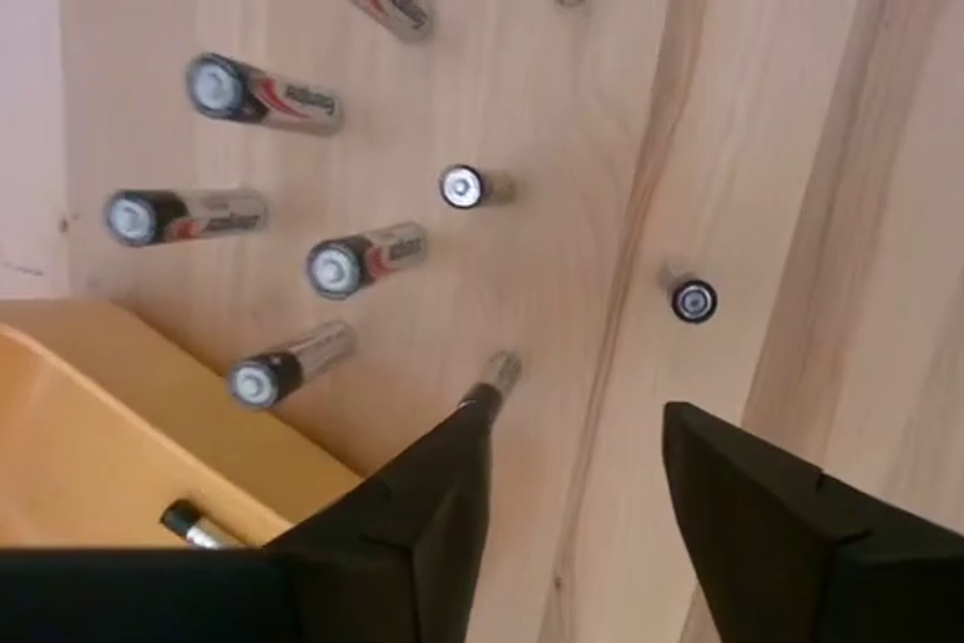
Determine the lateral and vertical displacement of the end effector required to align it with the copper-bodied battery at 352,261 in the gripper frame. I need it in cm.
5.2 left, then 2.3 up
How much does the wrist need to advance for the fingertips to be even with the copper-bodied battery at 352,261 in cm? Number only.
4.3
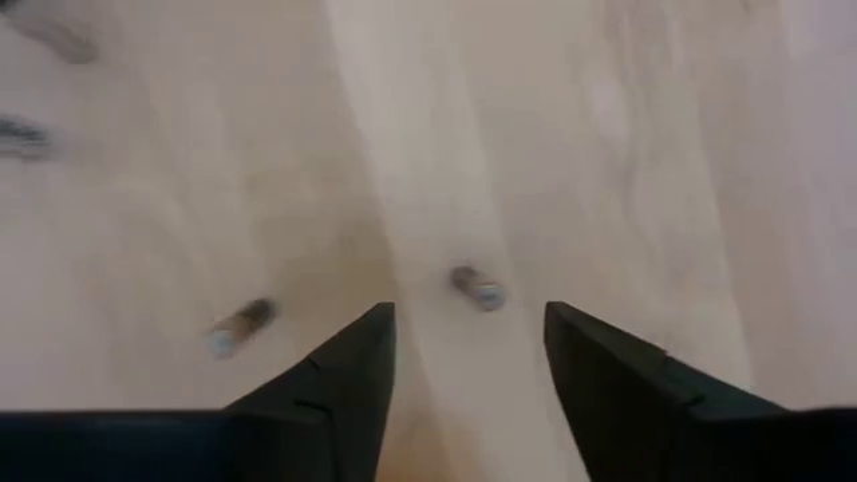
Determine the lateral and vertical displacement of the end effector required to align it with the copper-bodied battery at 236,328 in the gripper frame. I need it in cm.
7.9 left, then 2.5 down
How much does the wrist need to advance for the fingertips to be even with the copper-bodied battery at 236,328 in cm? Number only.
3.4
